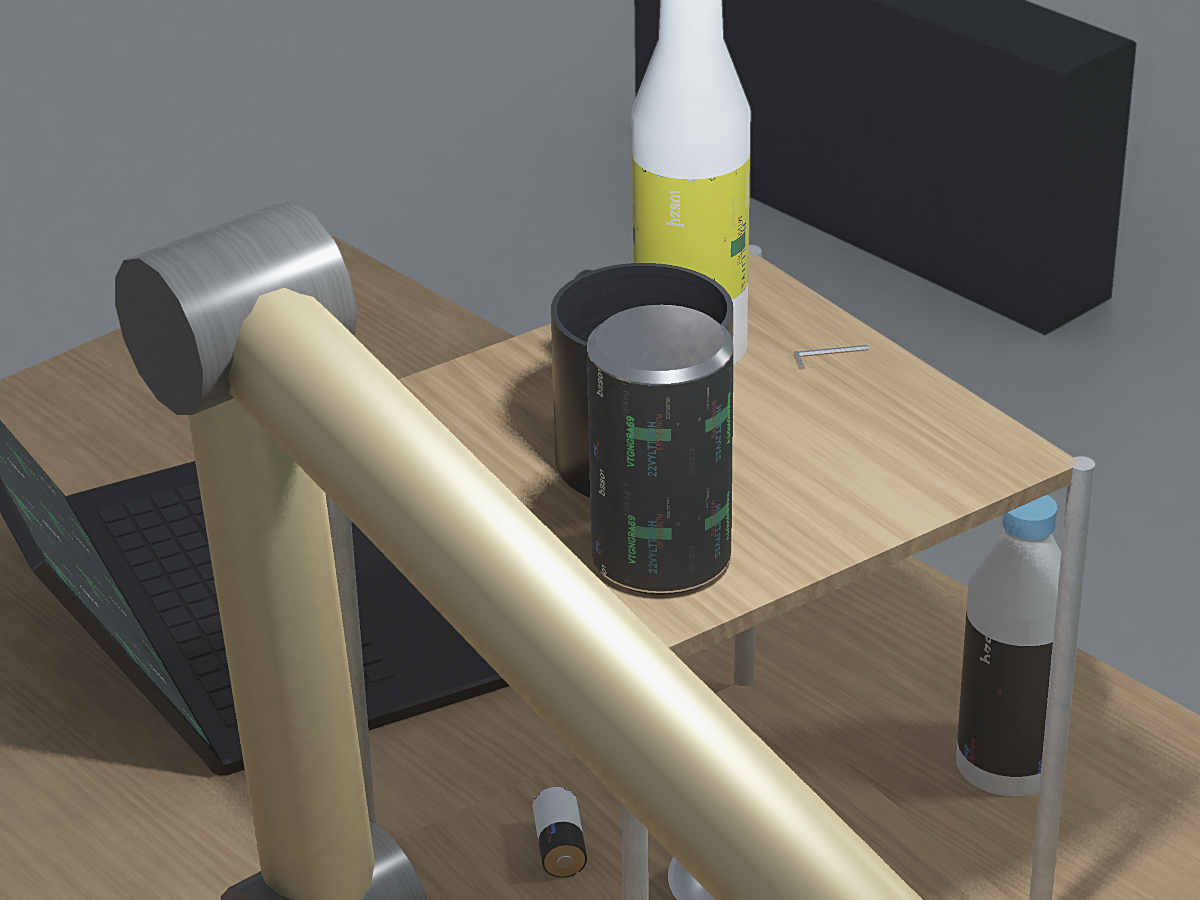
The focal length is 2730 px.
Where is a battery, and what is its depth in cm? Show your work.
Location: (559, 832)
Edges: (551, 787), (567, 876)
Span in the image = √((567 − 551)² + (876 − 787)²) = 90 px
Real span ≈ 5.5 cm
Depth = focal length × real span / span in the image = 2730 × 5.5 / 90 = 166.8 cm
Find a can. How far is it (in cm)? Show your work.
Location: (660, 448)
Edges: (660, 305), (660, 594)
Span in the image = 594 − 305 = 289 px
Real span ≈ 13.4 cm
Depth = focal length × real span / span in the image = 2730 × 13.4 / 289 = 126.6 cm
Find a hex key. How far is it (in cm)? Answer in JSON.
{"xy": [826, 351], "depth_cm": 144.2}
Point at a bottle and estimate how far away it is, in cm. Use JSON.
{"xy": [1009, 654], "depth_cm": 156.9}
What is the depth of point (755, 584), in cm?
127.3
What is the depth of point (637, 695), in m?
0.978
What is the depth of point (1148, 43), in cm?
460.3
